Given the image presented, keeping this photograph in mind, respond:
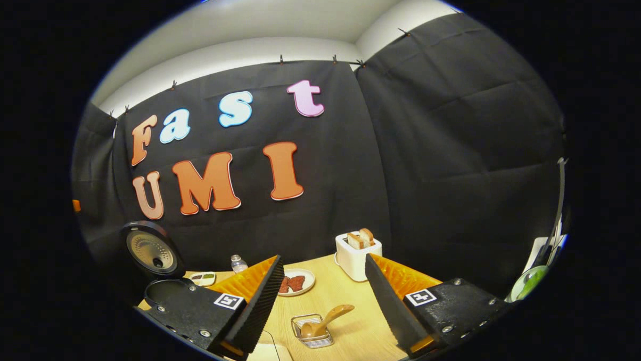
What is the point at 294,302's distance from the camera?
0.43 m

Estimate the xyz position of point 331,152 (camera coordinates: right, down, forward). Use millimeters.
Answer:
(59, -164, 871)

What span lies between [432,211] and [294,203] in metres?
0.66

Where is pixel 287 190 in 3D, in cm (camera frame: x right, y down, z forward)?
(-15.8, 5.4, 80.3)

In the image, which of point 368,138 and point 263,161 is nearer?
point 263,161

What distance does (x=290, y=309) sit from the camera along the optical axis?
1.289ft

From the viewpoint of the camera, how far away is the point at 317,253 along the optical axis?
830mm

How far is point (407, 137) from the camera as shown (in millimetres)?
745

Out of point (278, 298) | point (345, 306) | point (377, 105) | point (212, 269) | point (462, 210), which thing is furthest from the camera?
point (377, 105)

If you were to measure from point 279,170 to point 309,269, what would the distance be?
0.53 metres

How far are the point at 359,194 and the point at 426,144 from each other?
0.45m

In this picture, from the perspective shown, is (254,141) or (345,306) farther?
(254,141)

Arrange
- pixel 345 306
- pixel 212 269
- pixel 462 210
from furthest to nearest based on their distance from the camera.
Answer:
pixel 212 269 → pixel 462 210 → pixel 345 306

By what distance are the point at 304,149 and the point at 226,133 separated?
414 millimetres

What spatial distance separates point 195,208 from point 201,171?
0.21 m

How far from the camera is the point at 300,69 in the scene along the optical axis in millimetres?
841

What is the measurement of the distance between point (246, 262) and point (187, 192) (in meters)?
0.50

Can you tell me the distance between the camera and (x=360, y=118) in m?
0.91

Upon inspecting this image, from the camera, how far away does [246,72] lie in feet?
2.49

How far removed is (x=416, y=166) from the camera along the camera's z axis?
722 mm

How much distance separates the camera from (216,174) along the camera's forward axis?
0.71 metres

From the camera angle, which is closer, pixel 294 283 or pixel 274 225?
pixel 294 283

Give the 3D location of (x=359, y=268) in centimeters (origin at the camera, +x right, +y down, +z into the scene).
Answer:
(12.8, 32.6, 48.5)
